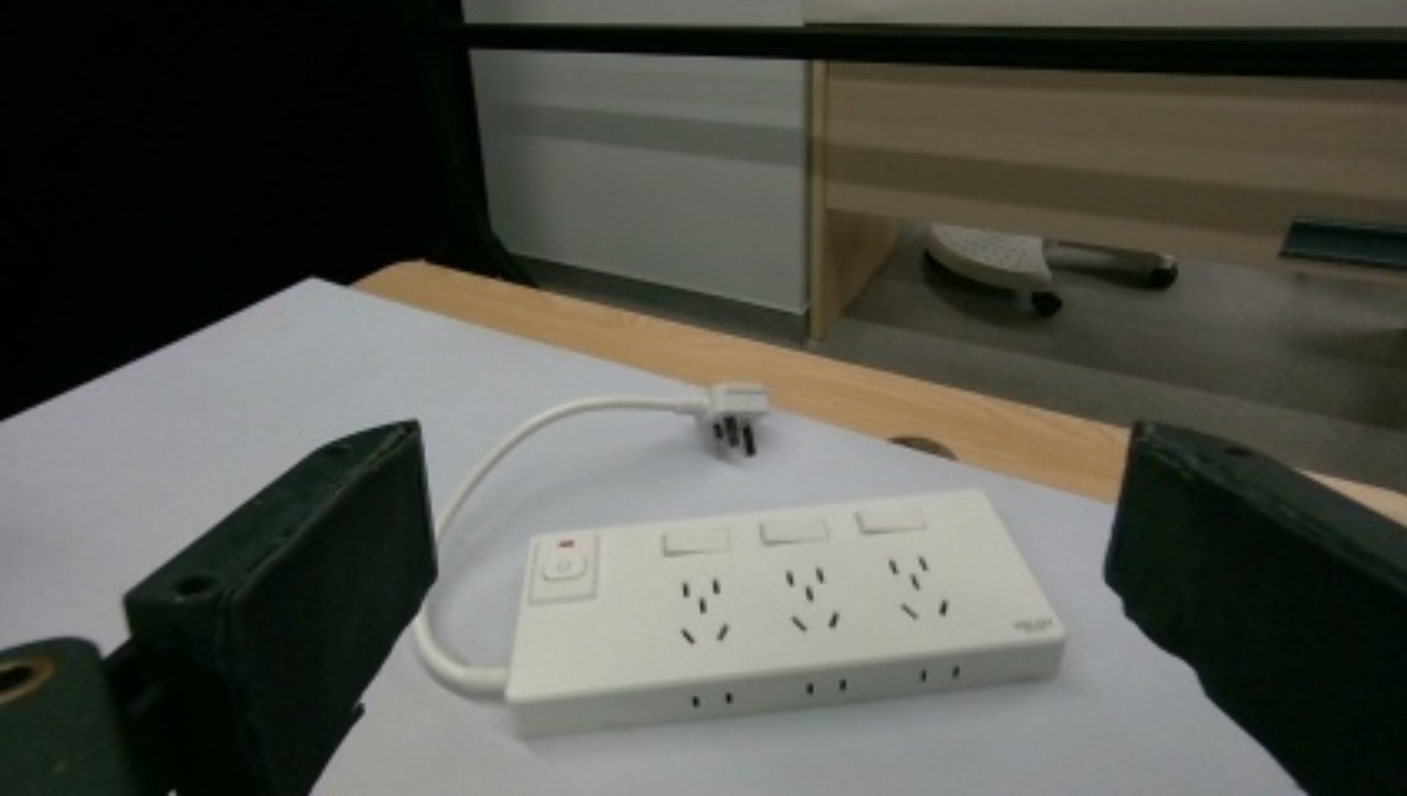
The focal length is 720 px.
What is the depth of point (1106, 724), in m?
0.265
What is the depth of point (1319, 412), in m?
1.396
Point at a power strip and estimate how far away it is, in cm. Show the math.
Location: (778, 605)
Edge pixels: (515, 638), (1033, 581)
Size in the image = √((1033 - 515)² + (638 - 581)²) = 521 px
True size ≈ 21.0 cm
Distance = focal length × true size / size in the image = 720 × 21.0 / 521 = 29.0 cm
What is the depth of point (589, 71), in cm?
163.4
